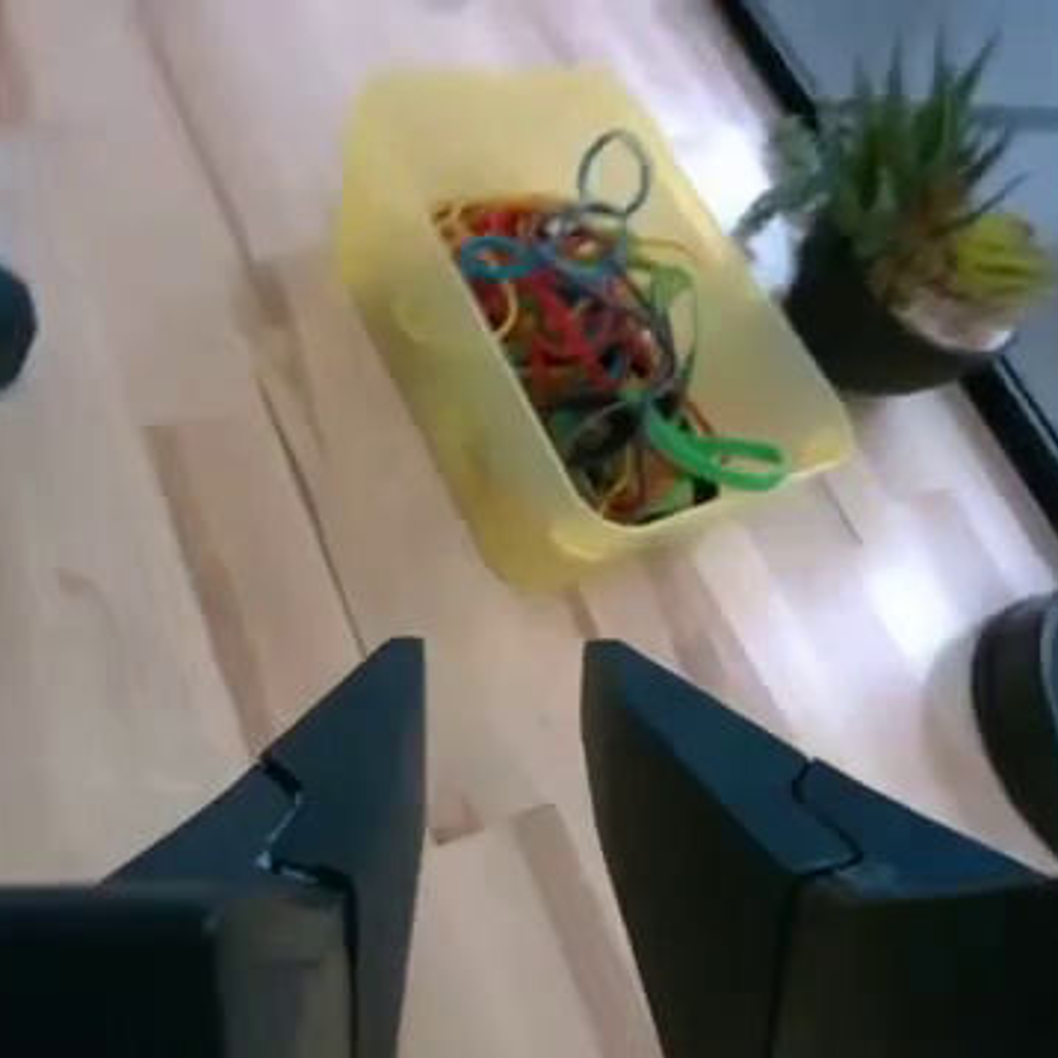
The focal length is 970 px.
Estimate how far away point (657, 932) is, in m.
0.084
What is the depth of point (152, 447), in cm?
30.9
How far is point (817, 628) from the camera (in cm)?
37.9
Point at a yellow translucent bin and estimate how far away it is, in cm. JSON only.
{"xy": [459, 134], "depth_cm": 37.1}
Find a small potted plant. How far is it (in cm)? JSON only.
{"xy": [920, 279], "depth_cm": 38.9}
